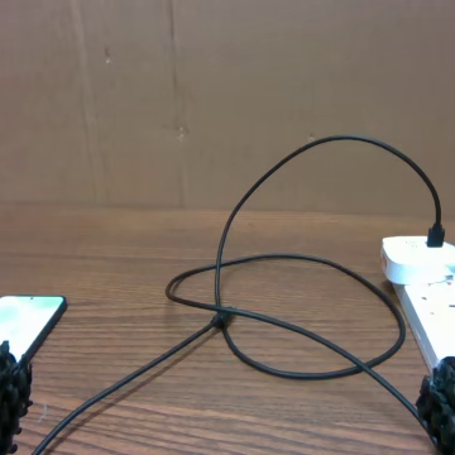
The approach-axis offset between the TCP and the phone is 0.25 m.
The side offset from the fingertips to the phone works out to 0.21 m to the left.
